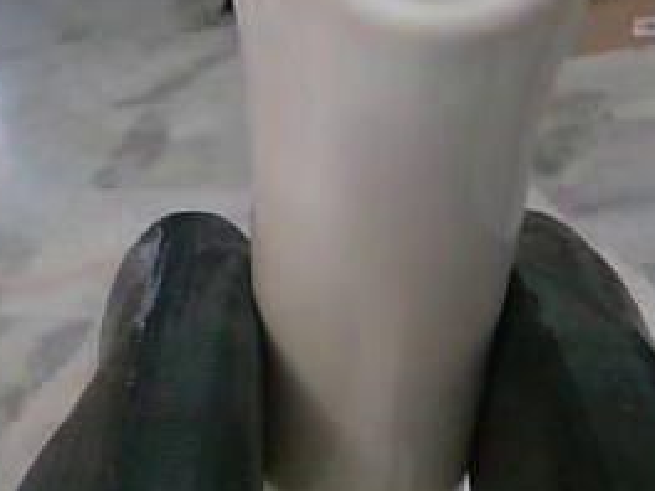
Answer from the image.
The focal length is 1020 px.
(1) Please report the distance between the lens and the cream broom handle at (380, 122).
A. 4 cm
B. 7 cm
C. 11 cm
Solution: B
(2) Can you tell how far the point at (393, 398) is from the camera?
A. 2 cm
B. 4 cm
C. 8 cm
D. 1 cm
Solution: C
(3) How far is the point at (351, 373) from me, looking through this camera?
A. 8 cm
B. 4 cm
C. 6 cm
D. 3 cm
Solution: A
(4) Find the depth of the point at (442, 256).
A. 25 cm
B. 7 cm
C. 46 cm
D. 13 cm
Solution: B
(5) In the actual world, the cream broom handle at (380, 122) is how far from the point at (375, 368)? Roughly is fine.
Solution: 2 cm
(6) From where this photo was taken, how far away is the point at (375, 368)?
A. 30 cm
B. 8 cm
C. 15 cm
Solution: B
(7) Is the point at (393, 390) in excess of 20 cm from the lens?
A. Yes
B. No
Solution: B
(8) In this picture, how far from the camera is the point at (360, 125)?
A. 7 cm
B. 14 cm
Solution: A
